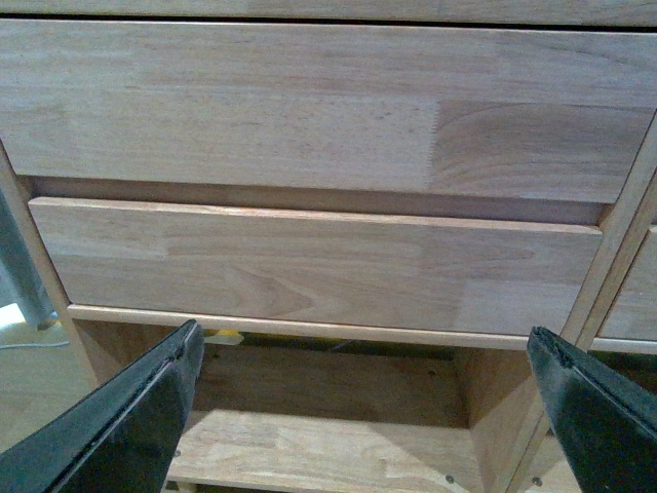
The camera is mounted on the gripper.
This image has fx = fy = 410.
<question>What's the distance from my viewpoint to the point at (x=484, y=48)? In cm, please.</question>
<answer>29.1 cm</answer>
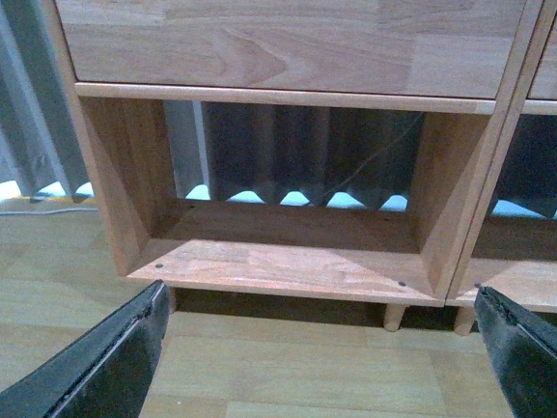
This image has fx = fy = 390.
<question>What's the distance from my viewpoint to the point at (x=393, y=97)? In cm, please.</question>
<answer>48.1 cm</answer>
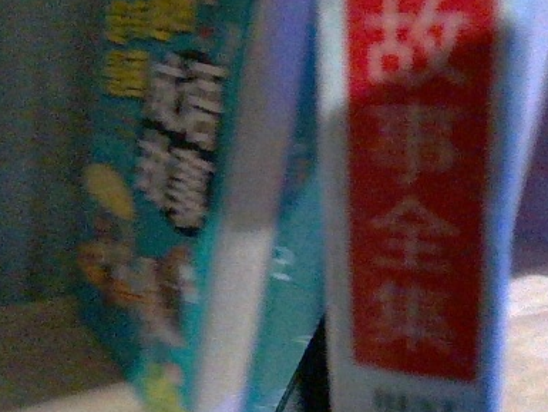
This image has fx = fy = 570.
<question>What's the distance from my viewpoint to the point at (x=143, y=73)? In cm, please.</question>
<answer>30.3 cm</answer>
